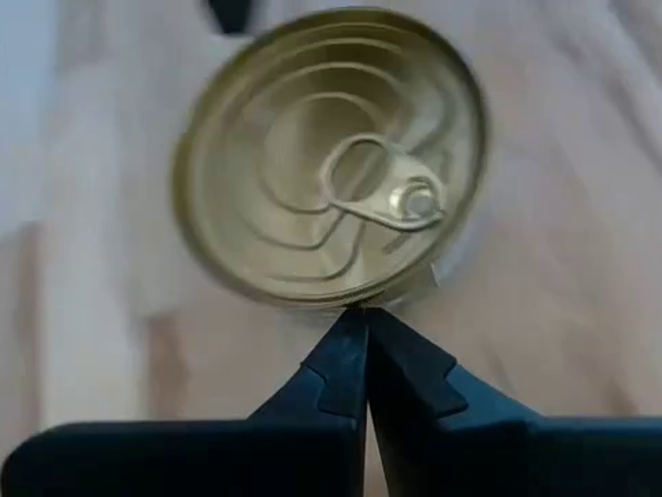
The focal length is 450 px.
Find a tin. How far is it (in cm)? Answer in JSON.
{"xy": [328, 167], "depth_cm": 12.0}
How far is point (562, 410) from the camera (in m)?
0.110
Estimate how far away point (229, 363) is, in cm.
13.9
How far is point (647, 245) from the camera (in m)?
0.115
